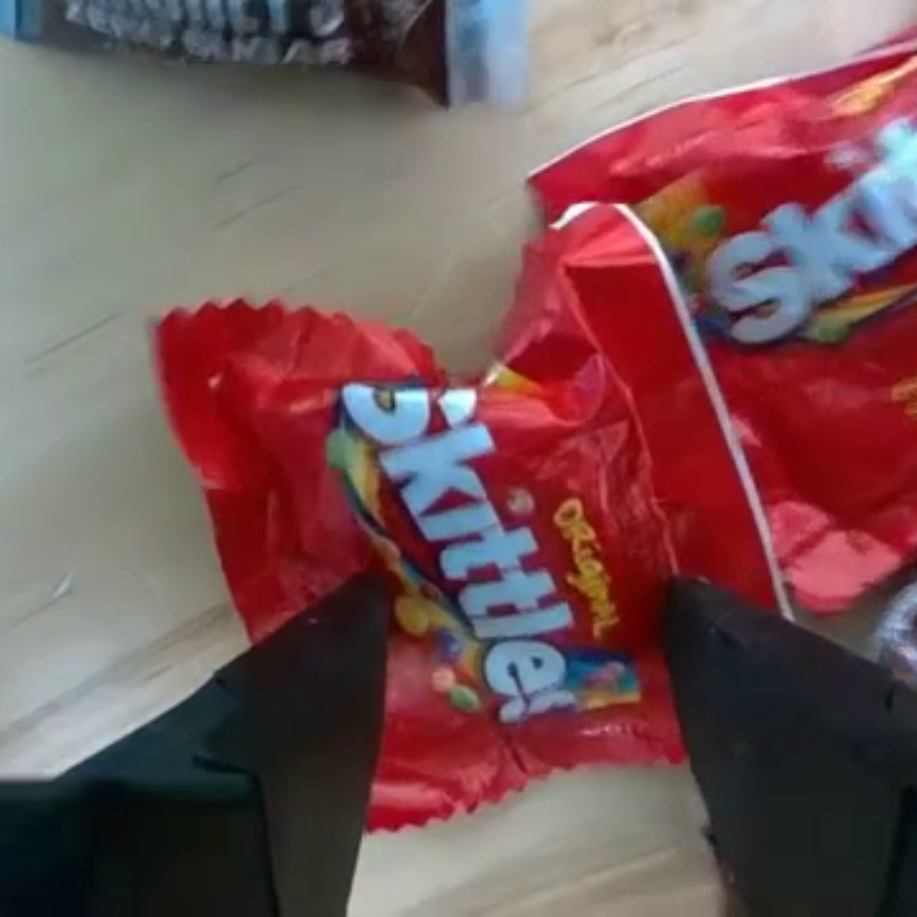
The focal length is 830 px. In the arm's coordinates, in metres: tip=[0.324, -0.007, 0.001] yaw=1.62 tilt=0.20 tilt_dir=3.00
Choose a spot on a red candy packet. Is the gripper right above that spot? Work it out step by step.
Red candy packet: pixel (472, 485)
Going straight down, the gripper lands at: (529, 610)
Offset right in the picture ≈ -0.008 m
Offset up in the picture ≈ 0.018 m
Picture right, in the arm's axes = (cos(yaw), sin(yaw)) = (cos(1.62), sin(1.62)) = (-0.049, 0.999)
Picture up, in the arm's axes = (-sin(yaw), cos(yaw)) = (-0.999, -0.049)
Move = offset right * picture right + offset up * picture up = -0.008 * (-0.049, 0.999) + 0.018 * (-0.999, -0.049) = (-0.018, -0.009) m
Goal = tip + move = (0.324, -0.007) + (-0.018, -0.009) = (0.306, -0.016) m
Length of the move = sqrt((-0.018)^2 + (-0.009)^2) = 0.02012 m
Lined up (within 0.02 m)? 0.02012 >= 0.02, so no
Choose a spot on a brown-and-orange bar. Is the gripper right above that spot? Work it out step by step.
Brown-and-orange bar: pixel (441, 47)
Going straight down, the gripper lands at: (529, 610)
Offset right in the picture ≈ -0.010 m
Offset up in the picture ≈ 0.072 m
Picture right, in the arm's axes = (cos(yaw), sin(yaw)) = (cos(1.62), sin(1.62)) = (-0.049, 0.999)
Picture up, in the arm's axes = (-sin(yaw), cos(yaw)) = (-0.999, -0.049)
Move = offset right * picture right + offset up * picture up = -0.010 * (-0.049, 0.999) + 0.072 * (-0.999, -0.049) = (-0.071, -0.014) m
Goal = tip + move = (0.324, -0.007) + (-0.071, -0.014) = (0.253, -0.021) m
Length of the move = sqrt((-0.071)^2 + (-0.014)^2) = 0.072 m
Lined up (within 0.02 m)? 0.072 >= 0.02, so no
